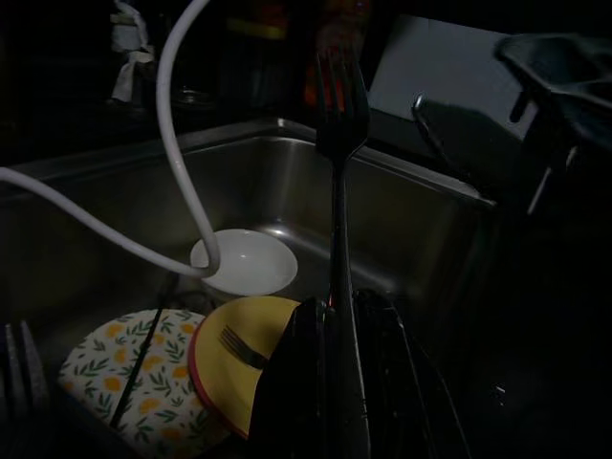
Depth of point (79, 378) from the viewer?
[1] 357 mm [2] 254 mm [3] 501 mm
1

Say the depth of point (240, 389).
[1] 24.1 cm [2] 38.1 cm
2

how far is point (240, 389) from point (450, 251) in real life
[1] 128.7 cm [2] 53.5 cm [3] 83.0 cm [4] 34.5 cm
4

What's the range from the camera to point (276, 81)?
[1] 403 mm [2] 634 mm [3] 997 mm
2

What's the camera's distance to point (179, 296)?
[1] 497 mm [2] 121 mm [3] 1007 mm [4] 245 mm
1

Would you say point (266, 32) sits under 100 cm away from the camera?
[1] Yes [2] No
1

